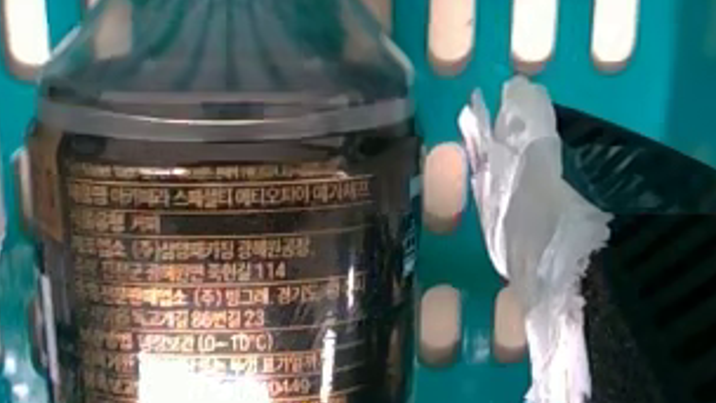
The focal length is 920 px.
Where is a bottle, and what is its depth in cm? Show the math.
Position in the image: (224, 149)
Edges: (38, 250), (415, 250)
Apparent span = 415 - 38 = 377 px
Real span: about 5.9 cm
Distance from the camera = focal length * real span / apparent span = 920 * 5.9 / 377 = 14.4 cm
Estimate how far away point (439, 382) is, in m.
0.22
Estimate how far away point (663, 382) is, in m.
0.08
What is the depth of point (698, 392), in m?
0.08
